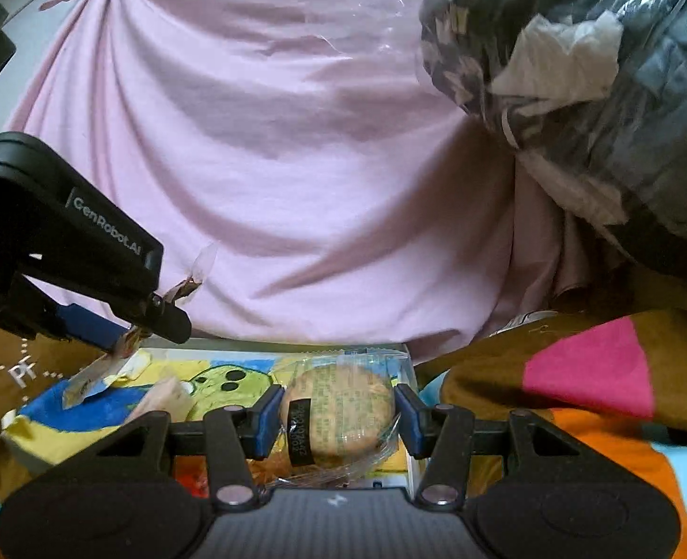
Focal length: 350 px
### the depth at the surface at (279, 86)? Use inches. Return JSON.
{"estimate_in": 16.7}

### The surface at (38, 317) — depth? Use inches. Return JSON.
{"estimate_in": 4.9}

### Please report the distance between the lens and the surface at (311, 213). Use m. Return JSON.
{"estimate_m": 0.404}

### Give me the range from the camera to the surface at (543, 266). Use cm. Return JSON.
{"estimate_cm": 36.1}

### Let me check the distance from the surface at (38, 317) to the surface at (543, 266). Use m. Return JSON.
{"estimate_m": 0.452}

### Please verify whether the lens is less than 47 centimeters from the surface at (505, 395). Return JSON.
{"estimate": true}

